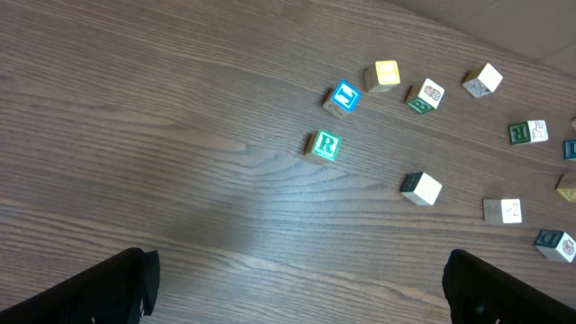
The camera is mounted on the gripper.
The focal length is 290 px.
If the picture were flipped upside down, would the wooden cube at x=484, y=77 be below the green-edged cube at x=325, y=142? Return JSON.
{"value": "yes"}
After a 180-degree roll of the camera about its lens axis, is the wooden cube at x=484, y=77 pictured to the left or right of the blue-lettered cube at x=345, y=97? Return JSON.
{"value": "left"}
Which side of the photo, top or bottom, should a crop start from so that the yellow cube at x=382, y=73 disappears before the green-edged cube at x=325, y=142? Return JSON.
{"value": "top"}
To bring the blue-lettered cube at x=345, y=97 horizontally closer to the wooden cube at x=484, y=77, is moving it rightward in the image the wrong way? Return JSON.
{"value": "no"}
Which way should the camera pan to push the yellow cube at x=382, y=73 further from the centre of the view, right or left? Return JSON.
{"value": "left"}
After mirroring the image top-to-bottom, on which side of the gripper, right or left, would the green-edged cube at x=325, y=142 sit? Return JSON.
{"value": "right"}
